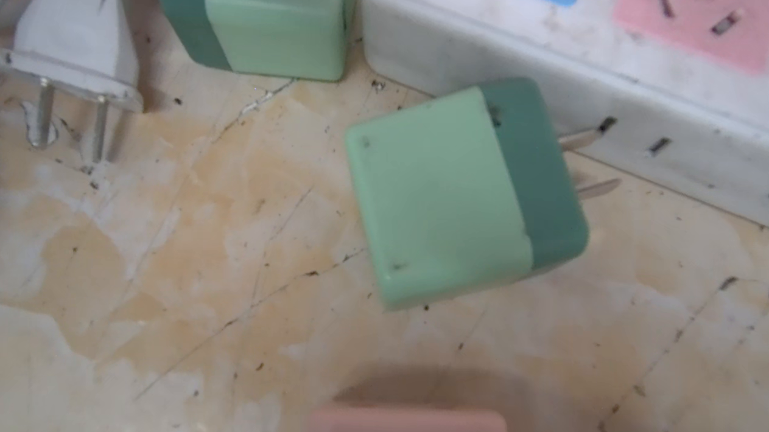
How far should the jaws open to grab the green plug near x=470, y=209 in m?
~0.044 m
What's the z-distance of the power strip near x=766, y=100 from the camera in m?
~0.085 m
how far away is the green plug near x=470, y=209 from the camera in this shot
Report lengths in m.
~0.085 m
